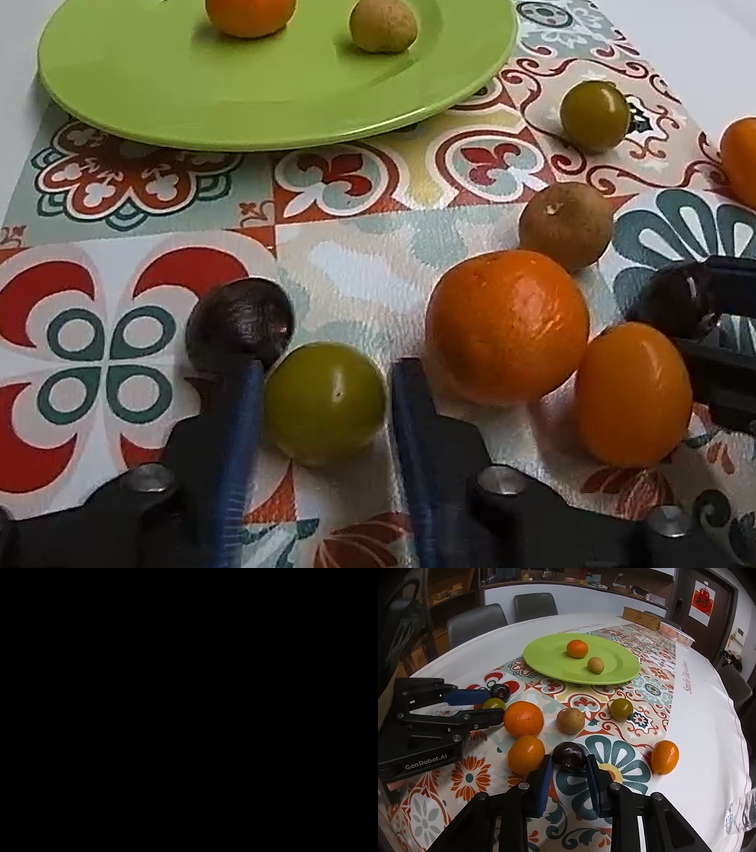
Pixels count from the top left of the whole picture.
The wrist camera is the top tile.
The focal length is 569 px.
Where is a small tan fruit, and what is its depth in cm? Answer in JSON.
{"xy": [382, 24], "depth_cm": 22.0}
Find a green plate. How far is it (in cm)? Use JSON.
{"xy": [147, 83], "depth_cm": 21.9}
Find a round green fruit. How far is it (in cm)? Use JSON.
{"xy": [324, 404], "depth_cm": 11.8}
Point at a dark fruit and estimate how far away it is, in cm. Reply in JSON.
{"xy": [239, 324], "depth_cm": 13.1}
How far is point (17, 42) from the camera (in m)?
0.27
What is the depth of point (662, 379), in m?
0.11
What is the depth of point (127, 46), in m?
0.24
